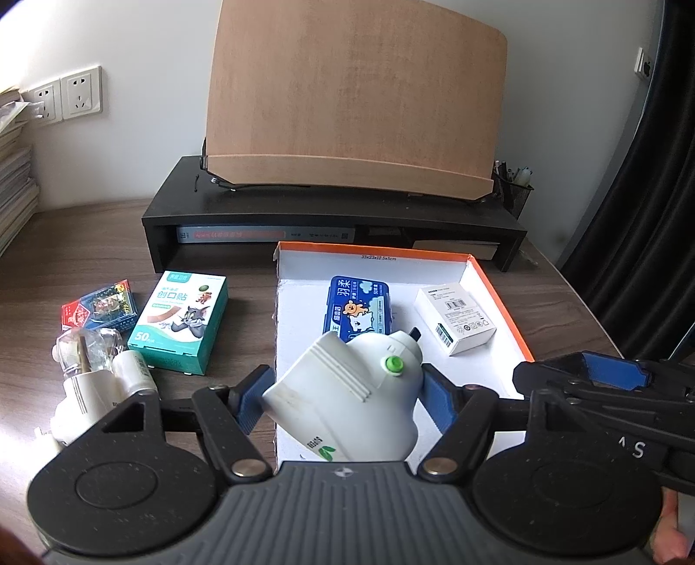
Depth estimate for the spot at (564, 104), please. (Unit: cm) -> 47.2
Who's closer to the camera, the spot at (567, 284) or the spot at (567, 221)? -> spot at (567, 284)
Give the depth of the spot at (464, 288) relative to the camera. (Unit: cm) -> 35.2
